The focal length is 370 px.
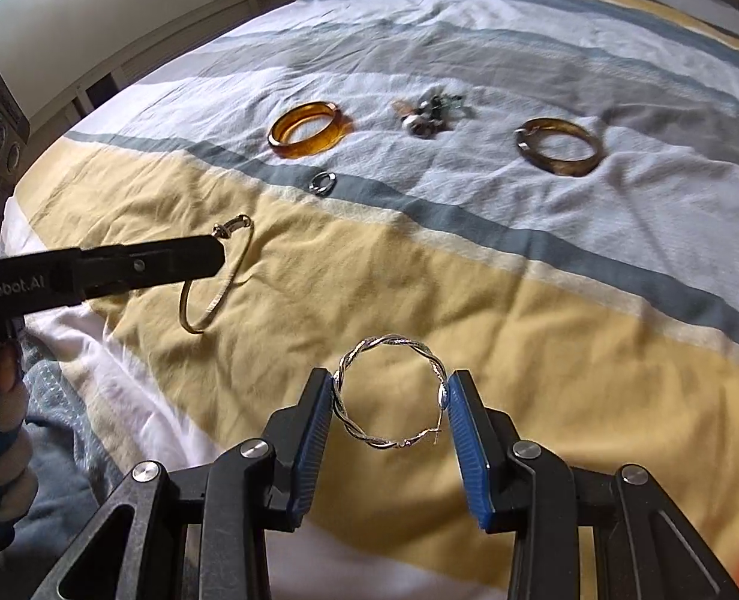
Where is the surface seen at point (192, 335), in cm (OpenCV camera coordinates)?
(-10.5, 2.2, 20.0)

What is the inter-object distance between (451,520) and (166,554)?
0.378 ft

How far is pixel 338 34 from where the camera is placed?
52.4 cm

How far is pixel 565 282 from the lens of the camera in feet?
0.611

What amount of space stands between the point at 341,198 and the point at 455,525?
215 mm

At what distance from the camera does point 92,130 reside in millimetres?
523

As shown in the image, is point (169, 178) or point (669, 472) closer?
point (669, 472)

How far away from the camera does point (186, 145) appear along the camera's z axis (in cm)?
34.3

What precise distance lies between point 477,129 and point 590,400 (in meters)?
0.239

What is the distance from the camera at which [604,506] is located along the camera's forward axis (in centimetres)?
5.9

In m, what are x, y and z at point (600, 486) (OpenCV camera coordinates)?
(0.051, 0.043, 0.064)

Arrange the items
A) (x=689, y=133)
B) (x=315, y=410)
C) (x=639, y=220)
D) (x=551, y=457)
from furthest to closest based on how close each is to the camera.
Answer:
(x=689, y=133), (x=639, y=220), (x=315, y=410), (x=551, y=457)

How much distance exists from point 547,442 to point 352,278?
0.137m

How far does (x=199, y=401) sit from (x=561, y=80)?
0.453 m

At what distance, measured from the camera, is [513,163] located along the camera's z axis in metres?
0.252

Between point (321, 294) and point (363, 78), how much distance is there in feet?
0.985

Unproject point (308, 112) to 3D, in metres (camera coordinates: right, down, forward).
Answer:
(-0.064, -0.188, 0.338)

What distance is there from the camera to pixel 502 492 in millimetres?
69

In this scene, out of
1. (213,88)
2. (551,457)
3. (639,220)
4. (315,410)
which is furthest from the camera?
(213,88)

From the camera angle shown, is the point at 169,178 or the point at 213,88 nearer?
the point at 169,178

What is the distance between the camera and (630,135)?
0.249m

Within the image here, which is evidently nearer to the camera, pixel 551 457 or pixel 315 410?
pixel 551 457

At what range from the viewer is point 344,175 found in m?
0.269
